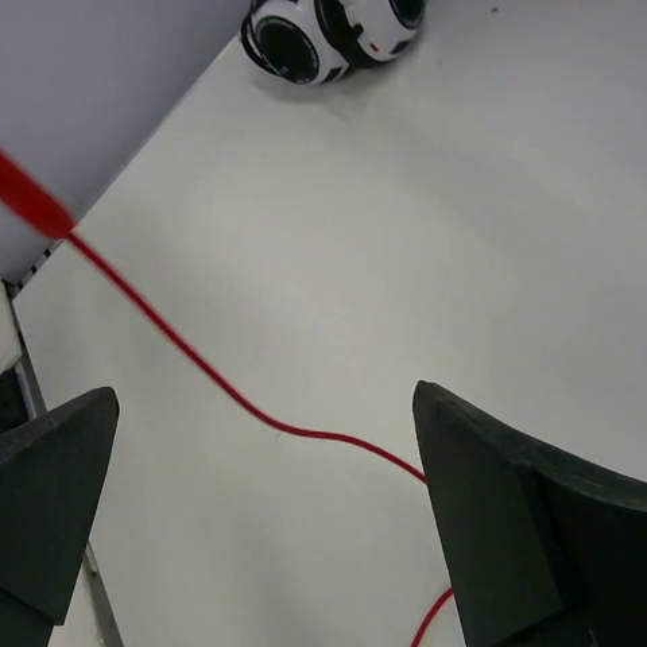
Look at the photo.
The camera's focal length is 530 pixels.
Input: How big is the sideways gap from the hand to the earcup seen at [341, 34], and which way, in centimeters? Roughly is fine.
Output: Right by 5cm.
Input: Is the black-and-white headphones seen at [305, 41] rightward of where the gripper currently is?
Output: Yes.
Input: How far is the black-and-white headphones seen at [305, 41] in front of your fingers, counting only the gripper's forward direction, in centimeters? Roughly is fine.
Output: About 37cm.
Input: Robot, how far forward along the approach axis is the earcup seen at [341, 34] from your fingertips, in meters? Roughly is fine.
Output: About 0.36m.
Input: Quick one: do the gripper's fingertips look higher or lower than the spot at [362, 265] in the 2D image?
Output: Lower.
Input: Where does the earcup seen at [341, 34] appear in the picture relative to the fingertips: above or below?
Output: Above.
